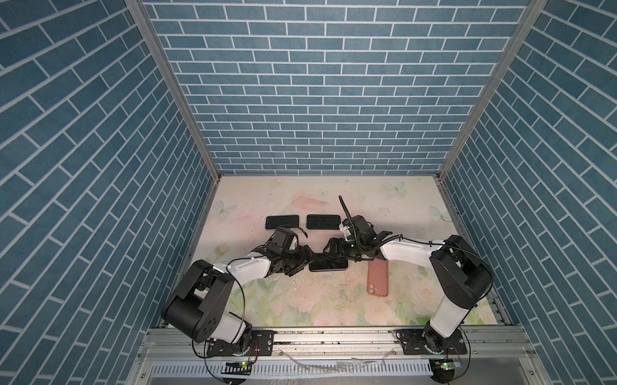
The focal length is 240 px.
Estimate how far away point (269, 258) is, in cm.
65.6
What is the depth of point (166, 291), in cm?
87.1
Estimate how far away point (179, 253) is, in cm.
95.3
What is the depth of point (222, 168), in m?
1.248
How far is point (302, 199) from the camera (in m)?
1.137
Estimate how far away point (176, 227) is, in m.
0.929
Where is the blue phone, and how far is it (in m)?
(272, 222), 1.041 m
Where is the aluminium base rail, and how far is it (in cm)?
(163, 356), 73.5 cm
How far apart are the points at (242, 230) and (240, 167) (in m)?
0.373
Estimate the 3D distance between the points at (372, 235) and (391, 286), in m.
0.261
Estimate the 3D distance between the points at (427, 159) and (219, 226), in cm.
105.7
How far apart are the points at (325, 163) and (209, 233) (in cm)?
63.8
